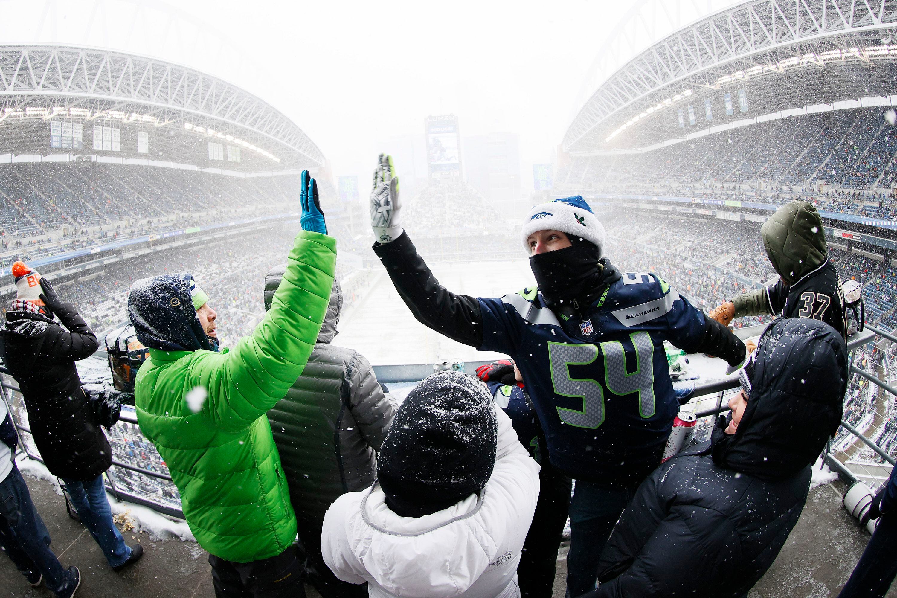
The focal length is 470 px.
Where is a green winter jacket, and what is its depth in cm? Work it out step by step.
Pixel: (237, 417)
Edges: (199, 543), (301, 231)
Apparent span = √((301 − 199)² + (543 − 231)²) = 328 px
Actual span ≈ 86.6 cm
Depth = focal length × actual span / apparent span = 470 × 86.6 / 328 = 124.1 cm
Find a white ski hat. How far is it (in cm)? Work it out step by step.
Pixel: (566, 222)
Edges: (529, 215), (604, 227)
Apparent span = √((604 − 529)² + (227 − 215)²) = 76 px
Actual span ≈ 23.0 cm
Depth = focal length × actual span / apparent span = 470 × 23.0 / 76 = 142.2 cm
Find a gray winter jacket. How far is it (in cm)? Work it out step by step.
Pixel: (329, 422)
Edges: (318, 541), (335, 283)
Apparent span = √((335 − 318)² + (541 − 283)²) = 259 px
Actual span ≈ 79.9 cm
Depth = focal length × actual span / apparent span = 470 × 79.9 / 259 = 145.0 cm
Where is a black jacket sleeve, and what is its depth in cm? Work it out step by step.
Pixel: (430, 294)
Edges: (378, 243), (480, 344)
Apparent span = √((480 − 378)² + (344 − 243)²) = 144 px
Actual span ≈ 40.7 cm
Depth = focal length × actual span / apparent span = 470 × 40.7 / 144 = 132.8 cm
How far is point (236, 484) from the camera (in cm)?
132.8
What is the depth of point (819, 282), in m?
1.728
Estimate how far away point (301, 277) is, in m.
1.137
